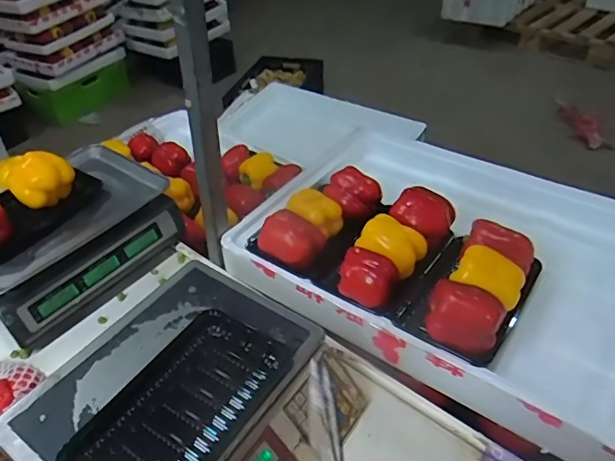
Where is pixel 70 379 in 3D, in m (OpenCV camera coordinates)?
(-0.278, 0.174, 0.566)

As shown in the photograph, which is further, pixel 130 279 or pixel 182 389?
pixel 130 279

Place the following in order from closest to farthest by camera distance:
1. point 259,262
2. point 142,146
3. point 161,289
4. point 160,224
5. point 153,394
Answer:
1. point 153,394
2. point 161,289
3. point 259,262
4. point 160,224
5. point 142,146

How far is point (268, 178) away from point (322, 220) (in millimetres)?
364

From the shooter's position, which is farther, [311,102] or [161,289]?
[311,102]

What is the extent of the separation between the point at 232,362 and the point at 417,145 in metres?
0.588

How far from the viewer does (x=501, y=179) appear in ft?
3.056

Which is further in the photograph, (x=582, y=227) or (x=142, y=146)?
(x=142, y=146)

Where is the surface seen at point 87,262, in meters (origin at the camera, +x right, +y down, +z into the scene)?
(-0.339, 0.049, 0.751)

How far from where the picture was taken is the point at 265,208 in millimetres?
859

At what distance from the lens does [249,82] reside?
8.756 ft

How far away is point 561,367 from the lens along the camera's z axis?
2.192 feet

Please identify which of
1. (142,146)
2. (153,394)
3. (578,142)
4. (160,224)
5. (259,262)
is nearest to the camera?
(153,394)

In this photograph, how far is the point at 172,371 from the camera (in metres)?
0.575

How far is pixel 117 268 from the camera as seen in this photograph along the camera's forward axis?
79.8 cm

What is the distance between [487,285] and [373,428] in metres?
0.237

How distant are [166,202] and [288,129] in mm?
1032

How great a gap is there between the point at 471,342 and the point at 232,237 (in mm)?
380

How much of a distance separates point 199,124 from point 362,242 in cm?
28.7

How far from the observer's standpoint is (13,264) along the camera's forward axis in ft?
2.314

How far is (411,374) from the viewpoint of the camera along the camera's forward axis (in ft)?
2.223

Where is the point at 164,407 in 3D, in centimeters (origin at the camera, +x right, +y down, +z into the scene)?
(-15.7, 19.4, 54.0)

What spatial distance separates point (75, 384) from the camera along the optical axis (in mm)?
560
